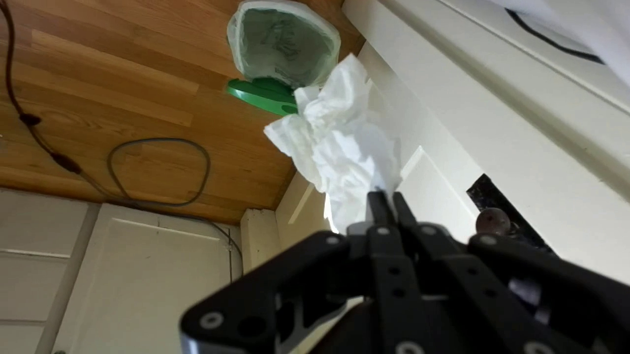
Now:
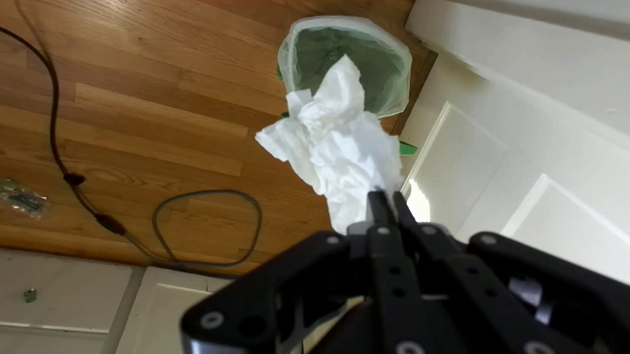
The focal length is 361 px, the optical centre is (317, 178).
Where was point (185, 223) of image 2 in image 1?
[138, 166]
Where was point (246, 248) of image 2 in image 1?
[195, 190]
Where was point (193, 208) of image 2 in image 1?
[146, 153]
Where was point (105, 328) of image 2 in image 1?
[66, 253]
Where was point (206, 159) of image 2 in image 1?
[159, 109]
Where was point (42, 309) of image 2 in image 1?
[4, 236]
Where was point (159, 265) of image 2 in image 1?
[113, 202]
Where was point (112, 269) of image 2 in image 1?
[68, 204]
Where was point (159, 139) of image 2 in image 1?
[115, 89]
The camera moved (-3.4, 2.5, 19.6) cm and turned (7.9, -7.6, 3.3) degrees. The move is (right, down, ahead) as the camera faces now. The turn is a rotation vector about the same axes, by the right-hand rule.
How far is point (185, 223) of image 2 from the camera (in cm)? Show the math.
In image 1: (138, 166)
Lens distortion: small
Without the rotation = (138, 166) rotated by (-7.9, 7.6, -3.3) degrees = (194, 224)
Shift in x = 194 - 185 = 9 px, too small to triangulate
Depth ≈ 119.7 cm
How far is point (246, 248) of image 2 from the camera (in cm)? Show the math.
In image 1: (195, 190)
Lens distortion: small
Without the rotation = (195, 190) rotated by (-7.9, 7.6, -3.3) degrees = (247, 245)
Shift in y = 245 - 248 = -3 px, too small to triangulate
Depth ≈ 129.2 cm
